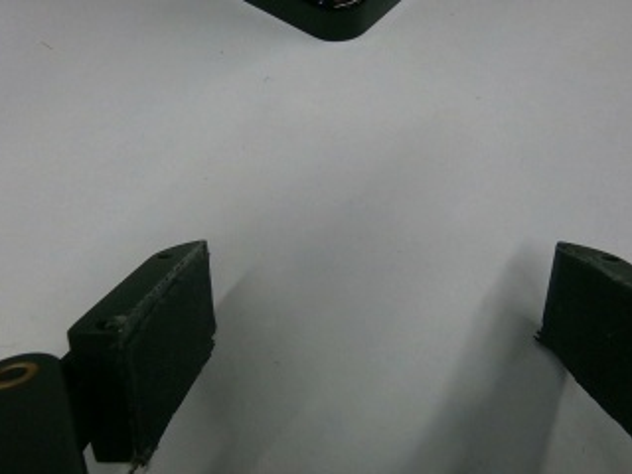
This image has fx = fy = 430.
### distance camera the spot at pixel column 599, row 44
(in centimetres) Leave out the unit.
15.1

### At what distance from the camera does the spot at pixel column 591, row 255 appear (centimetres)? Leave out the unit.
7.6

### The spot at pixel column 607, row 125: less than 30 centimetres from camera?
yes

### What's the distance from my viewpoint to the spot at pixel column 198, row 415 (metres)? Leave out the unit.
0.101

